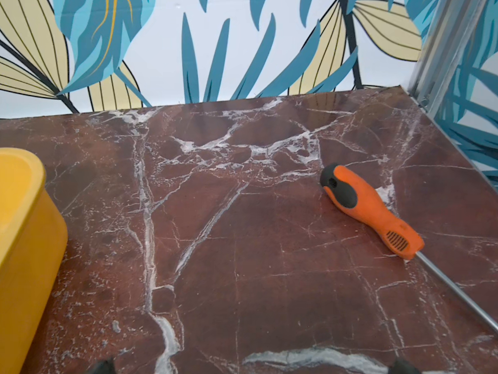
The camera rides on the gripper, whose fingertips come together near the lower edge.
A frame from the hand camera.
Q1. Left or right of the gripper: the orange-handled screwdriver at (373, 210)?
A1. right

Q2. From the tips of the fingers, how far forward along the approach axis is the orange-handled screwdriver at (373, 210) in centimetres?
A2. 14.6 centimetres

